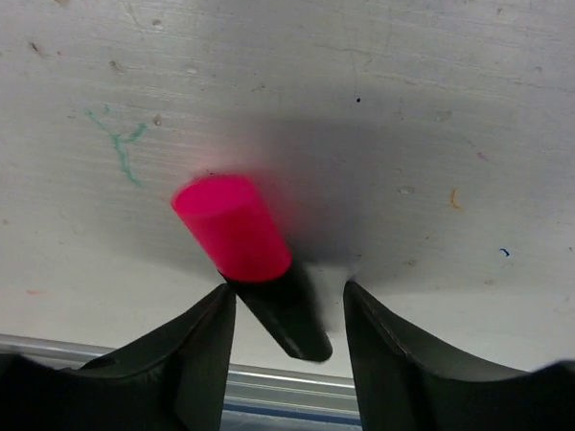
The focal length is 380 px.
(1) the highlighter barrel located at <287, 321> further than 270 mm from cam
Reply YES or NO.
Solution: NO
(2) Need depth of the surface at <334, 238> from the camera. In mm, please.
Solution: 126
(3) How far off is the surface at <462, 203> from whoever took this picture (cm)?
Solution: 11.0
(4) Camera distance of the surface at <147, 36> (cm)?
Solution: 8.5
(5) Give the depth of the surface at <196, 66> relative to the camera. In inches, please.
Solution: 3.5
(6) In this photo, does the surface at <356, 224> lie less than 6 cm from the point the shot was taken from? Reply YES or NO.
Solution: NO
